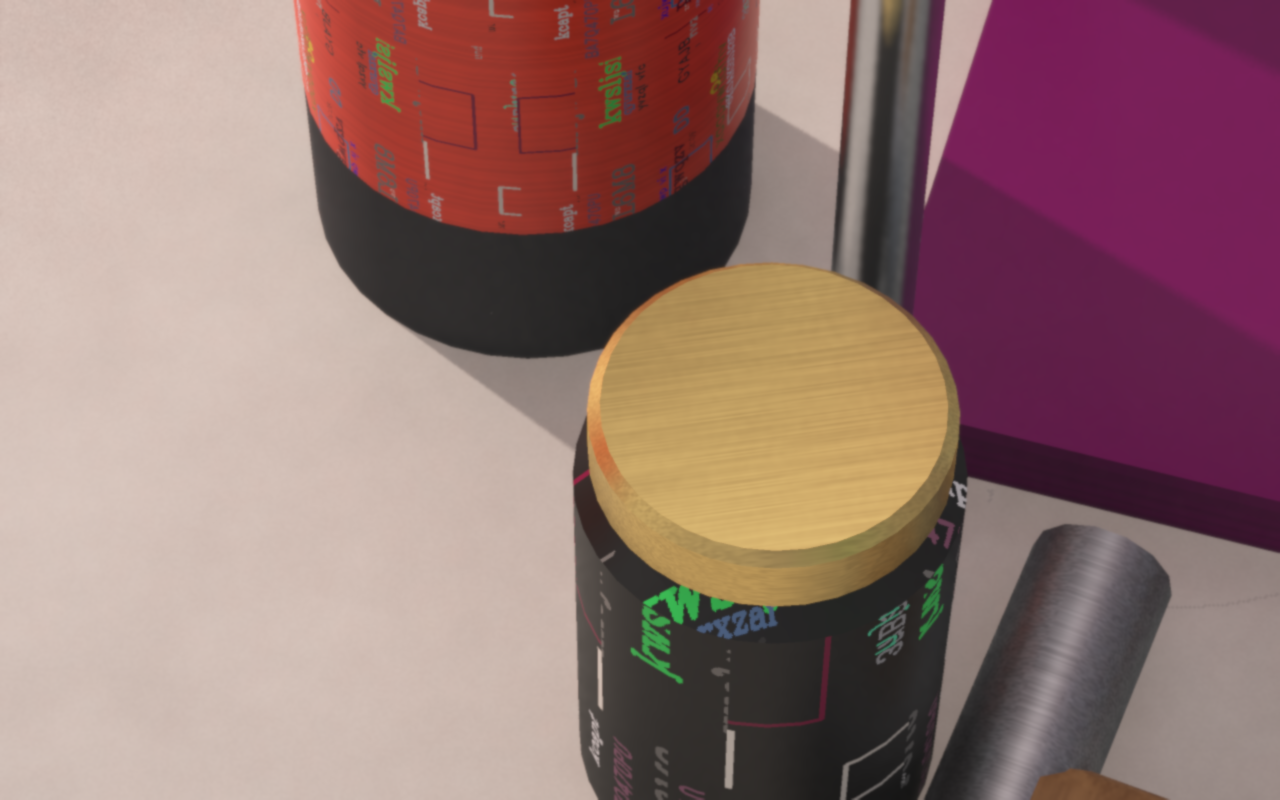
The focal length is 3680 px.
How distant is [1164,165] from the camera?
72.6cm

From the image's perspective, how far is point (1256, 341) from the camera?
0.701 metres

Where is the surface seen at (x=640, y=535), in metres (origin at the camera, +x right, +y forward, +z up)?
(0.000, 0.574, -0.021)

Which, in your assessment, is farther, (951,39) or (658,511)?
(951,39)

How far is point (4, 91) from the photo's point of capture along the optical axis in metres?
0.758

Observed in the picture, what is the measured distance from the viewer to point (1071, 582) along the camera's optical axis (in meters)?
0.659

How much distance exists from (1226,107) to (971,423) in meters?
0.094

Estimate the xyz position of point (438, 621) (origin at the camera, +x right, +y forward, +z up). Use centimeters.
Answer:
(-3.8, 68.5, -4.1)

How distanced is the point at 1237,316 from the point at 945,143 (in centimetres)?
7.8

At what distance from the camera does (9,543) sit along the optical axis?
0.695 meters

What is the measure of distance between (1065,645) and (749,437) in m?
0.102

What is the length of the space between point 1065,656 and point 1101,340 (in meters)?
0.078

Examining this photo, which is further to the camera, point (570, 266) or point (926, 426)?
point (570, 266)

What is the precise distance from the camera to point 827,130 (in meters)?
0.752

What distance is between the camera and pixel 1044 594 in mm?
659

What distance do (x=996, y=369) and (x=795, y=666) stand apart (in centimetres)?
13.0

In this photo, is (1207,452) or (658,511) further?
(1207,452)

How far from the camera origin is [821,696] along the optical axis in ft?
1.950

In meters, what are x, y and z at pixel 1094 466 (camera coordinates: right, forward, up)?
(0.085, 0.689, -0.012)

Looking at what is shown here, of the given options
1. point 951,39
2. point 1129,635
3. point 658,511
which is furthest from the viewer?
point 951,39

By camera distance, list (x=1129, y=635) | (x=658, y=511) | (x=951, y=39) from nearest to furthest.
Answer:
(x=658, y=511) < (x=1129, y=635) < (x=951, y=39)

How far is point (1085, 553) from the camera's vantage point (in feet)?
2.173

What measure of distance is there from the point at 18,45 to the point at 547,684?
0.625 feet
